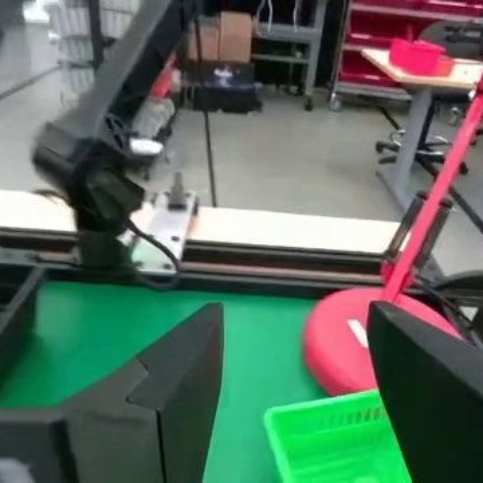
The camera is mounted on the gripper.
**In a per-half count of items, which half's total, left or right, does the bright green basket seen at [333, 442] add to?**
right

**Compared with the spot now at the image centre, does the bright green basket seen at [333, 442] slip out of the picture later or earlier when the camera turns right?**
later

